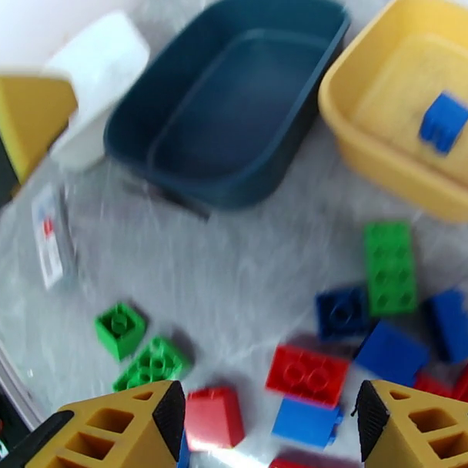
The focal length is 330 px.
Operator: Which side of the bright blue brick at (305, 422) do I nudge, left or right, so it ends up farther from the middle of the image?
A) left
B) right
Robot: A) left
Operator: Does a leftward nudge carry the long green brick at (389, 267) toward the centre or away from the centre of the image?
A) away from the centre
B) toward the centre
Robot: B) toward the centre
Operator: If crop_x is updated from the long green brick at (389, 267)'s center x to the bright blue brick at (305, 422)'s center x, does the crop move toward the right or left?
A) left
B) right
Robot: A) left
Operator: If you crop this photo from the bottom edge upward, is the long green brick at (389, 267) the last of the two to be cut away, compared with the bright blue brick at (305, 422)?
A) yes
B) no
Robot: A) yes
